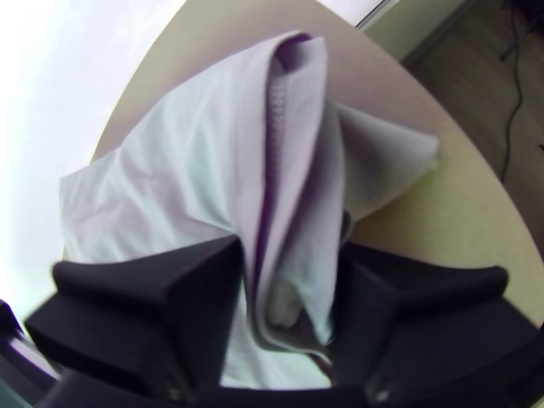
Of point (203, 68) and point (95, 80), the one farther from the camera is point (95, 80).
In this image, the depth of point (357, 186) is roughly 11.0cm.
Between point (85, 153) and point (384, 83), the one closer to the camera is point (384, 83).
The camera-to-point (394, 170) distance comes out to 10.4cm.
